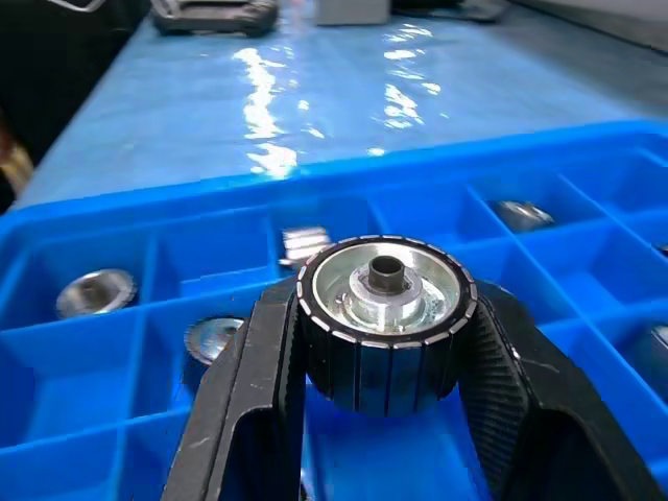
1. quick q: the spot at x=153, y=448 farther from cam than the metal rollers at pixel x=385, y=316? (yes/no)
Yes.
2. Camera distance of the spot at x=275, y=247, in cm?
18.4 cm.
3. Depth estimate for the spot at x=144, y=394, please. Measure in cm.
14.2 cm.
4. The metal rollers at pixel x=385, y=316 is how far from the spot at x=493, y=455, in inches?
1.1 in.
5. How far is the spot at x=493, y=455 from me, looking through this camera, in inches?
2.7 in.
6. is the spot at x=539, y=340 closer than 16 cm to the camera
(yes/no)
Yes.
